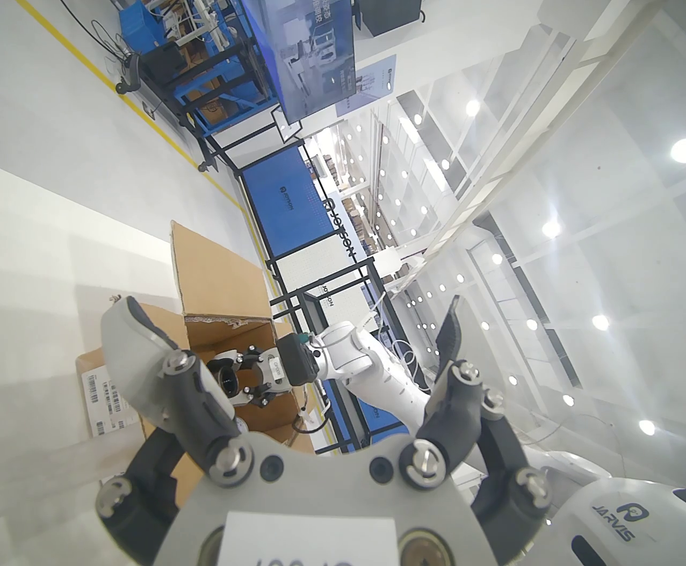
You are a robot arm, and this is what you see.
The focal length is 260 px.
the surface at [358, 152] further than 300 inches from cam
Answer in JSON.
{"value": false}

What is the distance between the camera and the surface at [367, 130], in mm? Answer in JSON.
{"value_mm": 4892}

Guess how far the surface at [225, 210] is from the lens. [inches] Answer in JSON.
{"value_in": 110.0}

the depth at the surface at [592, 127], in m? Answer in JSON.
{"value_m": 4.238}

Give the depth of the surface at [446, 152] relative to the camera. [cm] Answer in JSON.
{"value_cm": 487.8}

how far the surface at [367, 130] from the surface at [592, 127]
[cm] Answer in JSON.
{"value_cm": 386.9}

